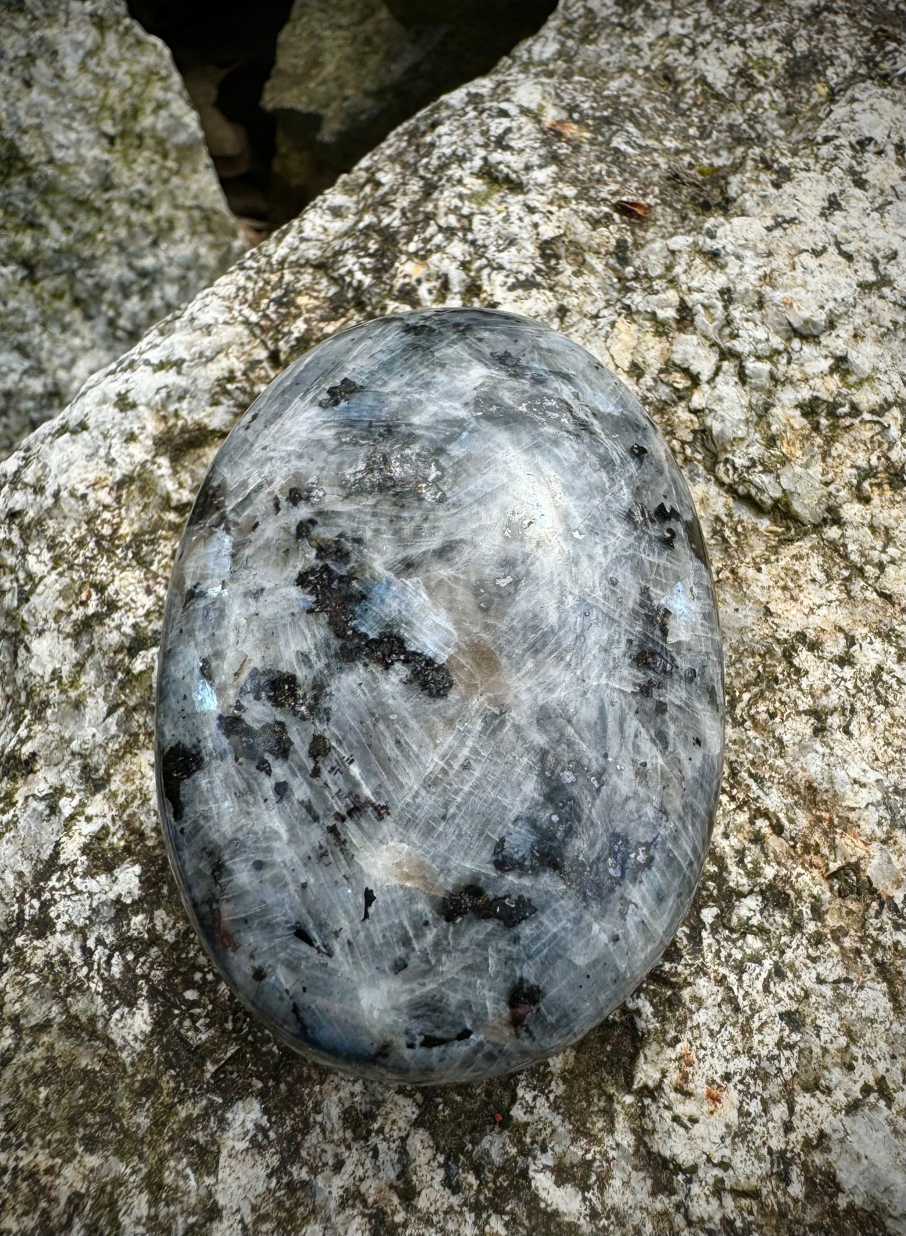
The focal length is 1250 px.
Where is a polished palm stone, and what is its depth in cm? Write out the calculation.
Location: (441, 699)
Opposite edges: (423, 1082), (460, 309)
Apparent size = √((460 − 423)² + (1082 − 309)²) = 774 px
Real size ≈ 6.6 cm
Depth = focal length × real size ÷ apparent size = 1250 × 6.6 ÷ 774 = 10.7 cm
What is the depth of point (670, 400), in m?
0.140
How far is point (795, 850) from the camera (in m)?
0.126
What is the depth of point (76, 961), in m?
0.123
